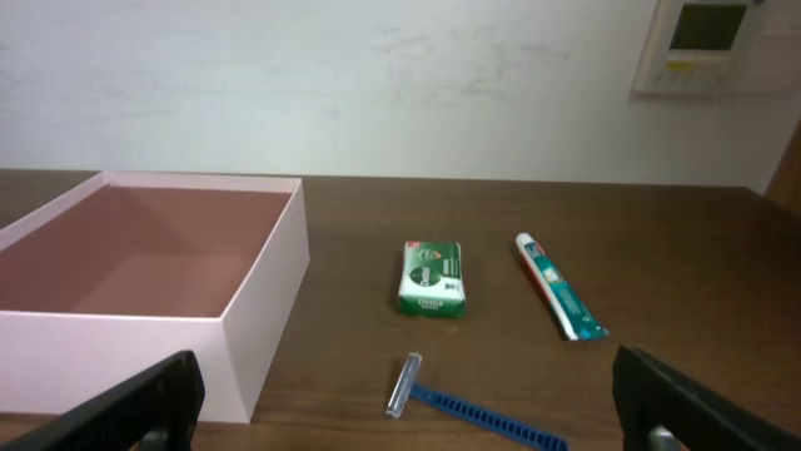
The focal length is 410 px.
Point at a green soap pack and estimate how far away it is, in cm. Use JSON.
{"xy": [432, 288], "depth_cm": 34.8}
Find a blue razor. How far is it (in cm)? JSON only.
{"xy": [454, 406], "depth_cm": 27.4}
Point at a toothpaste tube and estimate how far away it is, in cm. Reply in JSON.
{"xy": [580, 326], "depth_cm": 33.6}
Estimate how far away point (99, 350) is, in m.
0.227
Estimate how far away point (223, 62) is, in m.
0.549
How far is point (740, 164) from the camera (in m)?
0.612
